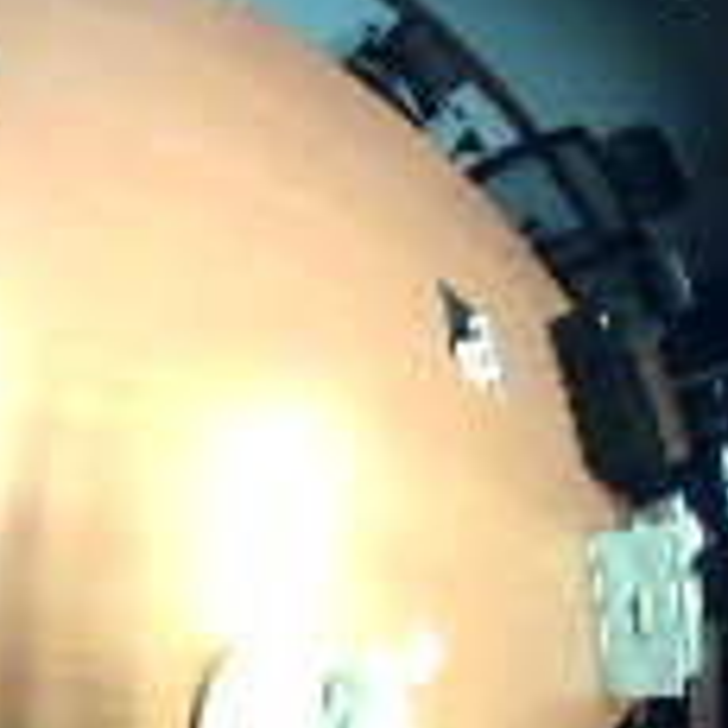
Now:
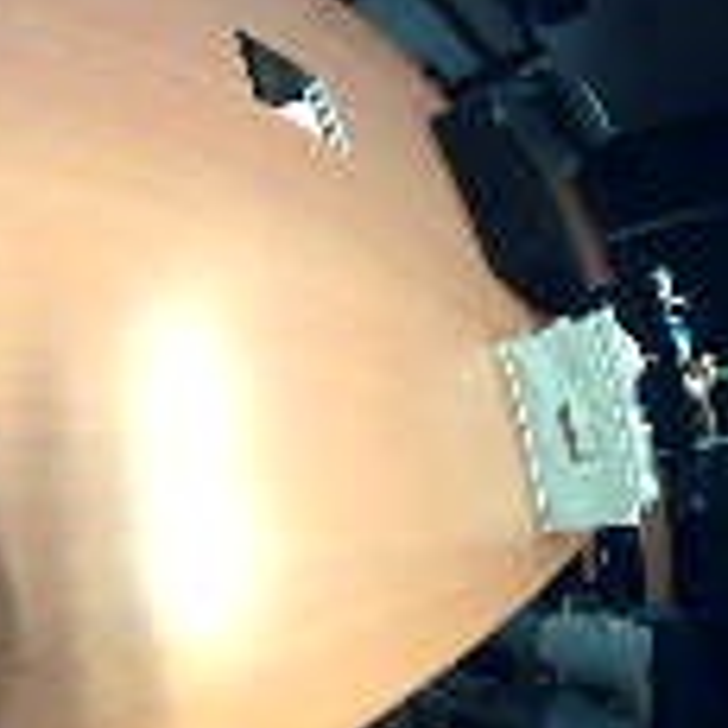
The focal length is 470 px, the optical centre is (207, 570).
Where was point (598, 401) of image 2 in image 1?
[660, 593]
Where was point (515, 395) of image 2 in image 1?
[596, 584]
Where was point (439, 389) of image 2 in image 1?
[545, 592]
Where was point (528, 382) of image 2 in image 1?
[607, 574]
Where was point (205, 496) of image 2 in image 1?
[420, 696]
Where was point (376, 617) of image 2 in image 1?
out of view
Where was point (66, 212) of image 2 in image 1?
[367, 503]
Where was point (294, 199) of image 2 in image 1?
[473, 459]
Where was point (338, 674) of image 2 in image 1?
out of view
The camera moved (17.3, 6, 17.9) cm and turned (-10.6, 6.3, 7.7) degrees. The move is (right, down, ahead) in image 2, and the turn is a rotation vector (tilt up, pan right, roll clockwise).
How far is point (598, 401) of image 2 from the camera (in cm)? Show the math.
In image 1: (660, 593)
Lens distortion: too large to triangulate
Depth by eye ≈ 57.6 cm
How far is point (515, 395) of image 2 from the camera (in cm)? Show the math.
In image 1: (596, 584)
Lens distortion: too large to triangulate
Depth by eye ≈ 67.3 cm
